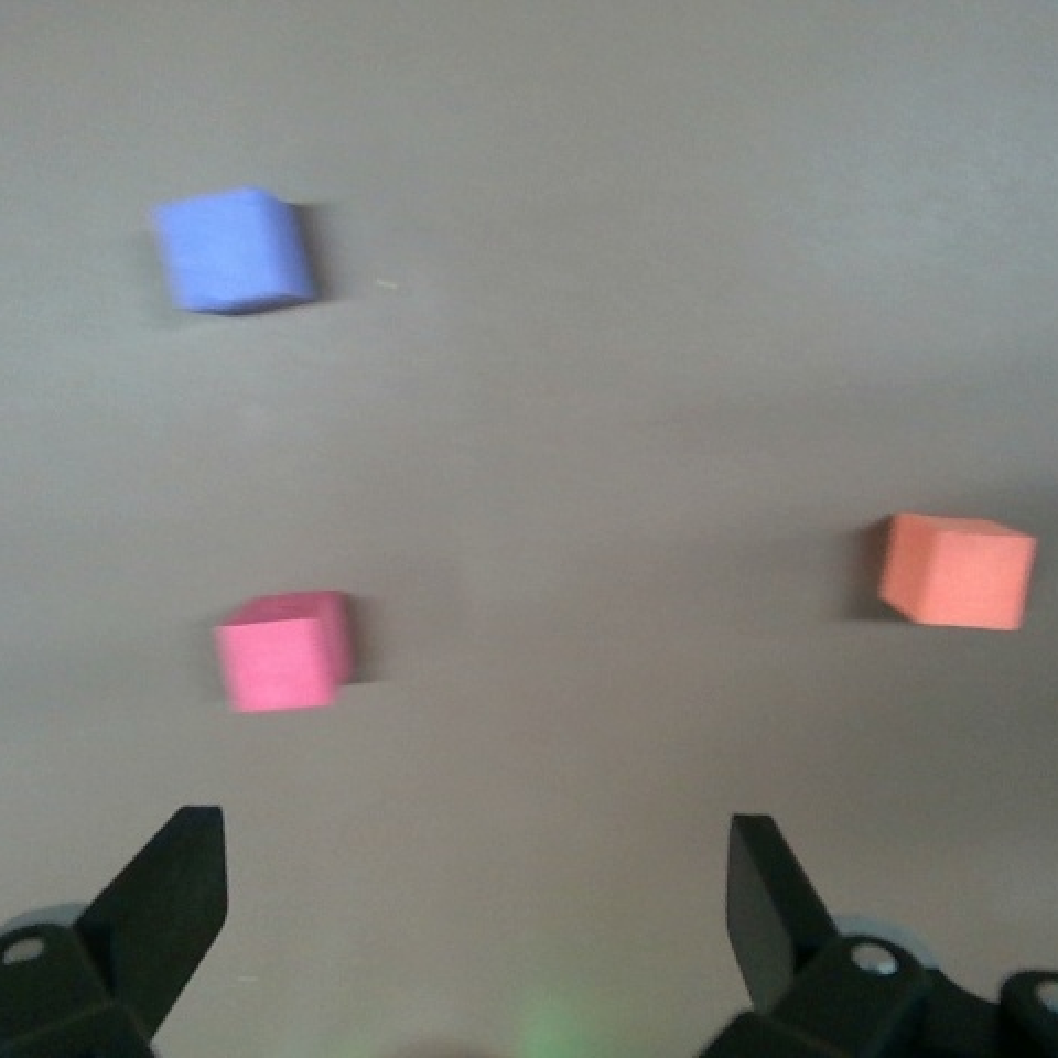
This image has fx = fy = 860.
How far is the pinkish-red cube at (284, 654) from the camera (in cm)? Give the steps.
Actual size: about 7.3 cm
Edges: (278, 597), (290, 709)
Size in pixels = sqrt((290 - 278)^2 + (709 - 597)^2) = 113 px
Depth = focal length * actual size / size in pixels = 860 * 7.3 / 113 = 55.6 cm
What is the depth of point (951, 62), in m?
0.508
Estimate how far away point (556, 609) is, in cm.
58.6
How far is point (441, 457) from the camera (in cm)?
56.2
